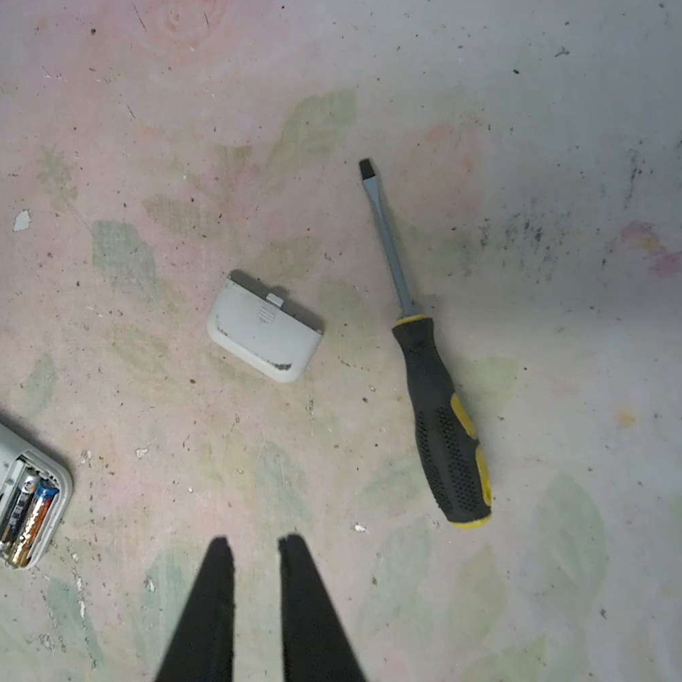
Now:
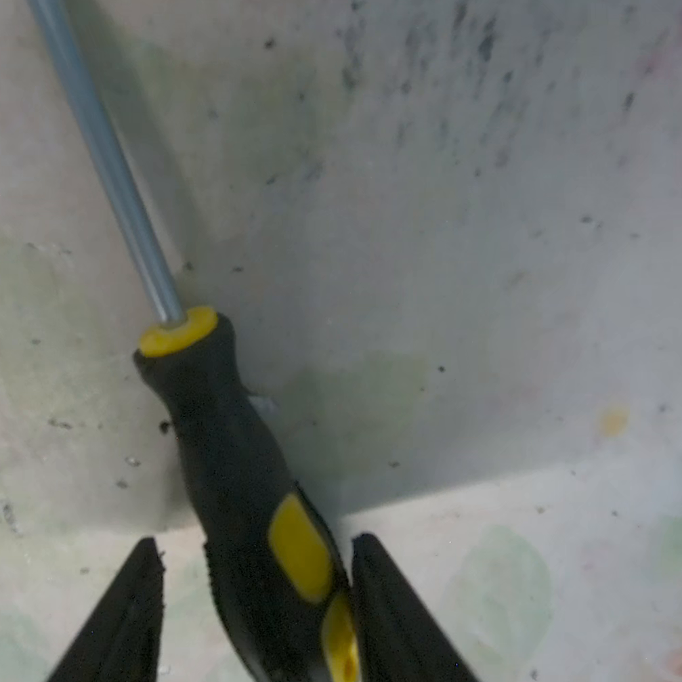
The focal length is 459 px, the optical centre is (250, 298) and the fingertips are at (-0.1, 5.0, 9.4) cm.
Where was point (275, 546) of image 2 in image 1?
[453, 408]
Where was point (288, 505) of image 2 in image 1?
[451, 399]
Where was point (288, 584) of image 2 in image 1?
[461, 425]
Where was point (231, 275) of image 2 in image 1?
[430, 308]
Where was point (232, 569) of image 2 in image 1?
[435, 417]
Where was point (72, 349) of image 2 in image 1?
[359, 330]
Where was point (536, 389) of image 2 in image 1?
[577, 390]
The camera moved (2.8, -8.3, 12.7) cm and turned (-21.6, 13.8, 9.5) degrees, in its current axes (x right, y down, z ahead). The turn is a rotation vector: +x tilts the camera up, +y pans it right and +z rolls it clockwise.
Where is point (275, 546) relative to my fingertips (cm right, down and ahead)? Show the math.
Same point in image 1: (453, 408)
Lens distortion: small
With the camera's turn undone = (453, 408) rotated by (21.6, -13.8, -9.5) degrees = (330, 207)
Disparity in y = 207 - 546 = -339 px
Pixels from centre = 207 - 298 = -91 px
Depth = (focal length * move down - pixels from centre * move ahead) / disparity = (459 * (-8.3) - (-91) * 12.7) / (-339) = (-3809.7 - (-1155.7)) / (-339) = -2654 / (-339) = 7.8 cm
Right of the camera ≈ 0.4 cm
Down from the camera ≈ 4.0 cm
From the fingertips = (right, down, depth) - fingertips = (0.4, 4.0, 7.8) - (-0.1, 5.0, 9.4) = (0.5, -1.0, -1.6) cm
Between the fingers? maybe
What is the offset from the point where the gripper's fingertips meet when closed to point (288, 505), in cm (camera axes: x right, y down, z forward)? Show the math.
Same point in image 1: (451, 399)
Lens distortion: small
With the camera's turn undone = (451, 399) rotated by (21.6, -13.8, -9.5) degrees = (328, 199)
Disparity in y = 199 - 505 = -306 px
Pixels from centre = 199 - 298 = -99 px
Depth = (focal length * move down - pixels from centre * move ahead) / disparity = (459 * (-8.3) - (-99) * 12.7) / (-306) = (-3809.7 - (-1257.3)) / (-306) = -2552.4 / (-306) = 8.3 cm
Right of the camera ≈ 0.7 cm
Down from the camera ≈ 3.5 cm
From the fingertips = (right, down, depth) - fingertips = (0.7, 3.5, 8.3) - (-0.1, 5.0, 9.4) = (0.8, -1.5, -1.1) cm
Between the fingers? no
